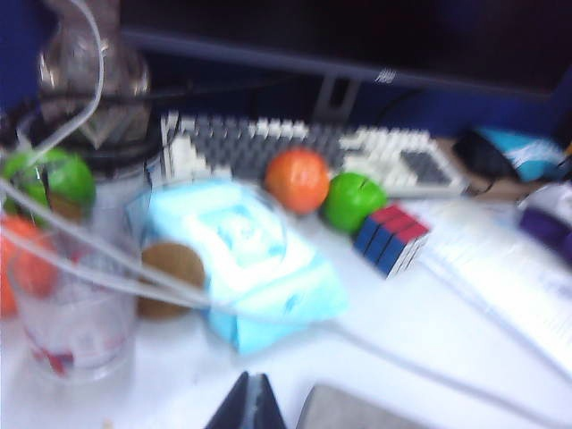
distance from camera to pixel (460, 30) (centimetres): 49.8
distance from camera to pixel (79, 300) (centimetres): 25.9
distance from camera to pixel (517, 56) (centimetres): 55.1
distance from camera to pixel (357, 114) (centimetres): 70.1
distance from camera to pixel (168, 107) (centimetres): 58.1
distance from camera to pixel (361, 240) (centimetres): 48.6
